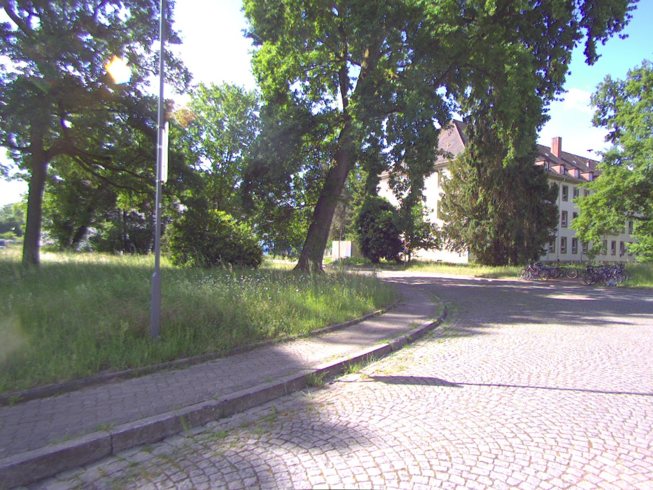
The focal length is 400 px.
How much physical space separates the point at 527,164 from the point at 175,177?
25.7 metres

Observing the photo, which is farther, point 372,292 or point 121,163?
point 121,163

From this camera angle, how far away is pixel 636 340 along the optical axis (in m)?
6.90

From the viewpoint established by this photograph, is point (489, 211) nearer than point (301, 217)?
No

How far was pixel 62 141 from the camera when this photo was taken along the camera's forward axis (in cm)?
1902

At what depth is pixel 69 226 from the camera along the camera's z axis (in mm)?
42439

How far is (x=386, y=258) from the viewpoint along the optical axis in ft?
126

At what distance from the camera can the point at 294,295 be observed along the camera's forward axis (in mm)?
8461

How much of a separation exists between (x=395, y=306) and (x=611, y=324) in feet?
16.1

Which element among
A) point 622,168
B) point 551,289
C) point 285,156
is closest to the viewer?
point 285,156

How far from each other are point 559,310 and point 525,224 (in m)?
22.2

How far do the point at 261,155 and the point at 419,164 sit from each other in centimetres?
634

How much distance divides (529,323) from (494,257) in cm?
2840

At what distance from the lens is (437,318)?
9.53m

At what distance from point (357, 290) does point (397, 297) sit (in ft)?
7.41

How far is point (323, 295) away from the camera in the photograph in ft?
29.6

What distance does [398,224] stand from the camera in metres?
14.0

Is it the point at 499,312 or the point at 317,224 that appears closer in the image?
the point at 499,312

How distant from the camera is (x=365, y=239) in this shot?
3910cm

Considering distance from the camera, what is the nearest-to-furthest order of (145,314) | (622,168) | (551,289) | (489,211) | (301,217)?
(145,314) → (551,289) → (301,217) → (489,211) → (622,168)

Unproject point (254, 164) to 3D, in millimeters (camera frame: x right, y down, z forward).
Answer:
(-2954, -3170, 16556)

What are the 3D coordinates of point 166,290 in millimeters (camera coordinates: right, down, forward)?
(-2811, 777, 7155)

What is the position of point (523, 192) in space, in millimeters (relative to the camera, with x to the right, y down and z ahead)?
(15718, -4007, 31528)
